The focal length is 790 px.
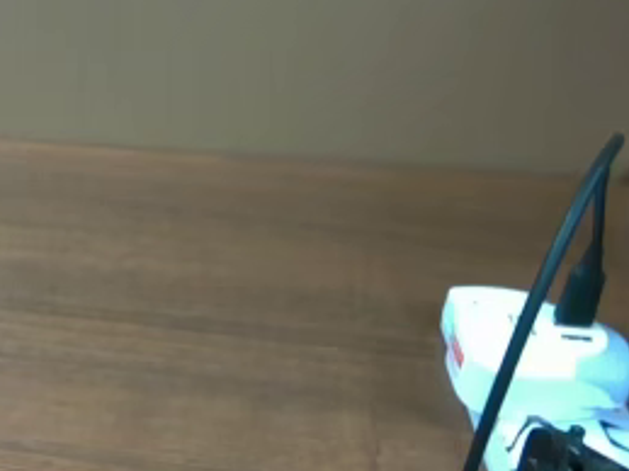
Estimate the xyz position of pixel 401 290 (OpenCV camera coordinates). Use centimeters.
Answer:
(4.8, 3.2, 49.5)

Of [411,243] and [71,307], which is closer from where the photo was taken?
[71,307]

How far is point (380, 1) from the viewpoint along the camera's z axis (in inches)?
23.12

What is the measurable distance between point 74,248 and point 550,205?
349 mm

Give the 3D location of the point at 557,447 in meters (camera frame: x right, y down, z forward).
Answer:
(0.026, 0.023, 0.097)

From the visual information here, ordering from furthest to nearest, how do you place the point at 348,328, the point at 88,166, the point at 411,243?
the point at 88,166 > the point at 411,243 > the point at 348,328

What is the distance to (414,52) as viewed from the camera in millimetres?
609

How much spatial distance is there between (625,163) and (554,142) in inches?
2.29

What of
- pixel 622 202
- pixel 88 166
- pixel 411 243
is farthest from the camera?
pixel 622 202

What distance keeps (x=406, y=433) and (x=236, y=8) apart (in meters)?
0.34

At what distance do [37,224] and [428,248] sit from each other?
0.843 feet

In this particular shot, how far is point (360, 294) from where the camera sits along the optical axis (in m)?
0.48

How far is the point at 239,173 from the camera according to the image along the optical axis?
60.8cm

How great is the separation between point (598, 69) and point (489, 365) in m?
0.35

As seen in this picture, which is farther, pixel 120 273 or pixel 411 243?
pixel 411 243

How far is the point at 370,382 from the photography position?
41.5 cm

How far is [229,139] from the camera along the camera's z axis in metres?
0.63

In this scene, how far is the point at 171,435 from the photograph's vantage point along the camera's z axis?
0.36 m

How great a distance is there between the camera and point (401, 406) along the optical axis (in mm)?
402

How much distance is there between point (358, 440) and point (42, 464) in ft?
0.47

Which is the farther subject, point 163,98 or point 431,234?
point 163,98

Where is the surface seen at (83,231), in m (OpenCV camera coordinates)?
(-0.151, -0.002, 0.501)

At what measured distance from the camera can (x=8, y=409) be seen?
1.156 ft
